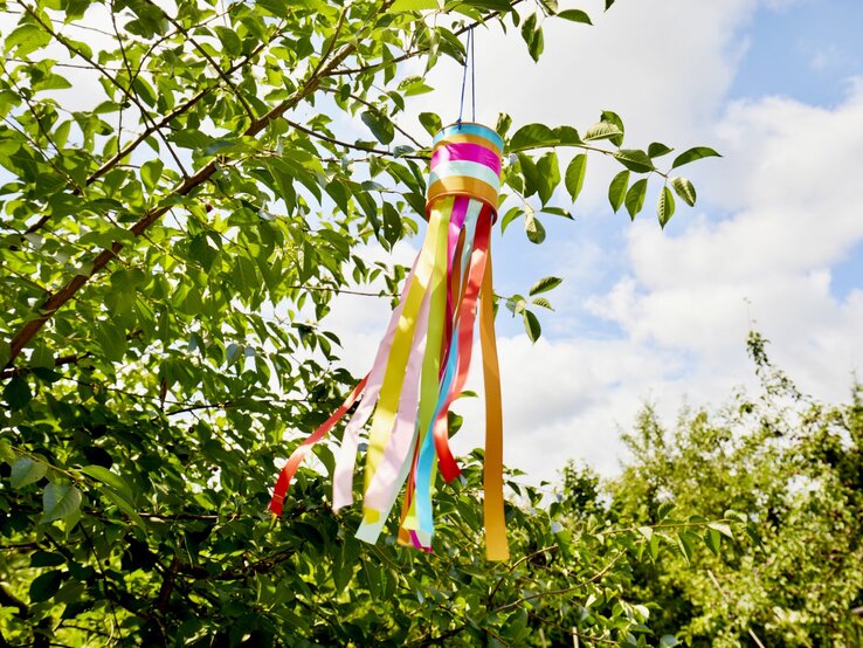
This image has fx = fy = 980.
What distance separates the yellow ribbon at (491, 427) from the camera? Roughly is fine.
108cm.
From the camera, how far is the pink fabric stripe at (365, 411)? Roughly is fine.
108cm.
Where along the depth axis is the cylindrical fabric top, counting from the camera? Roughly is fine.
117cm.
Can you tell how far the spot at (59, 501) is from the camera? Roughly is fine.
121cm.
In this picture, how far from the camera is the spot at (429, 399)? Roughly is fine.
109cm.
